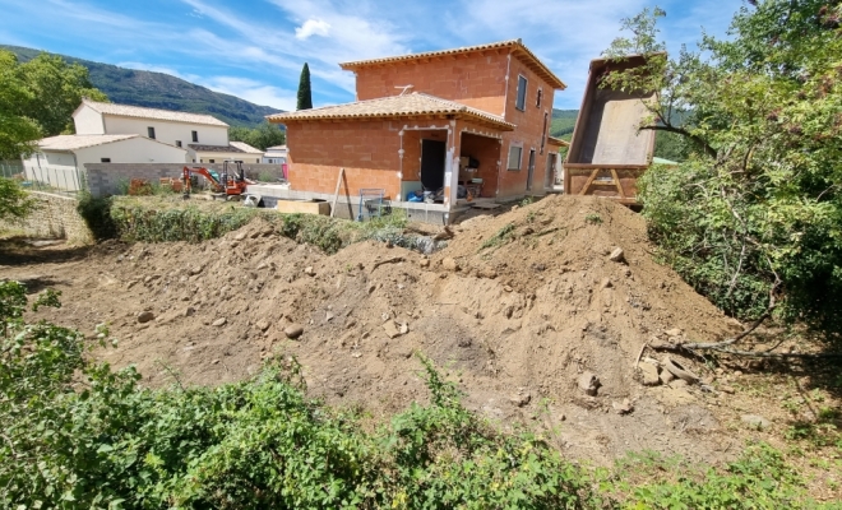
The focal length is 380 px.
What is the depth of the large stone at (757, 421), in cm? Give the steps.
Edge pixels: (740, 419), (771, 423)
Real span ~ 38.2 cm
Span in the image = sqrt((771 - 740)**2 + (423 - 419)**2) = 31 px
Distance from the camera = focal length * real span / span in the image = 380 * 38.2 / 31 = 468.3 cm
